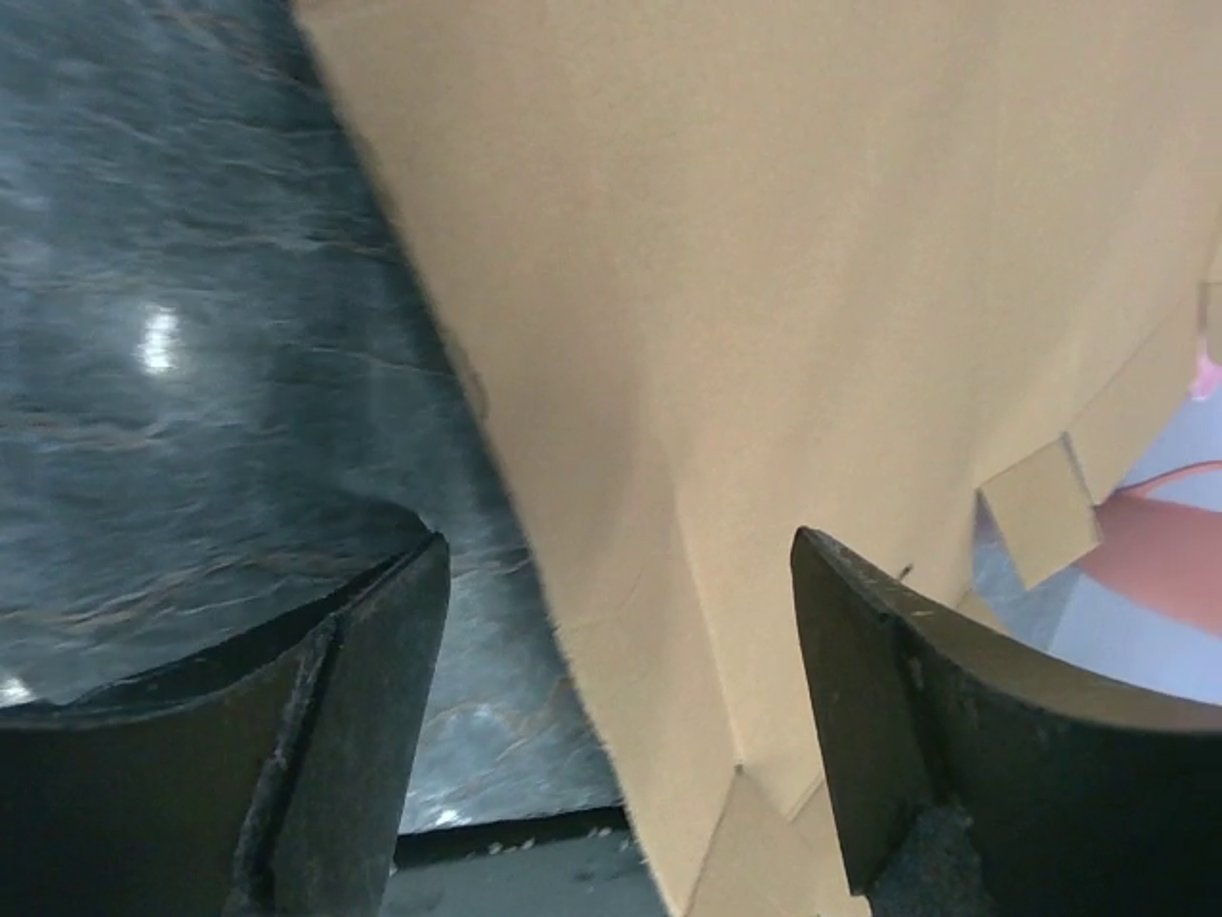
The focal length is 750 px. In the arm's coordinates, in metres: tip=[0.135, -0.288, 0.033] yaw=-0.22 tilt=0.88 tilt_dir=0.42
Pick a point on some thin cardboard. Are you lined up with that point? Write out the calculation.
Thin cardboard: pixel (774, 266)
Spot straight below the gripper: (549, 520)
Offset right in the image: about 0.080 m
Offset up in the image: about 0.045 m
Image right, in the arm's axes = (cos(yaw), sin(yaw)) = (cos(-0.22), sin(-0.22)) = (0.976, -0.218)
Image up, in the arm's axes = (-sin(yaw), cos(yaw)) = (0.218, 0.976)
Move = offset right * image right + offset up * image up = 0.080 * (0.976, -0.218) + 0.045 * (0.218, 0.976) = (0.088, 0.026) m
Target = tip + move = (0.135, -0.288) + (0.088, 0.026) = (0.223, -0.262) m
Length of the move = sqrt(0.088^2 + 0.026^2) = 0.092 m
Lined up (within 0.02 m)? 0.092 >= 0.02, so no
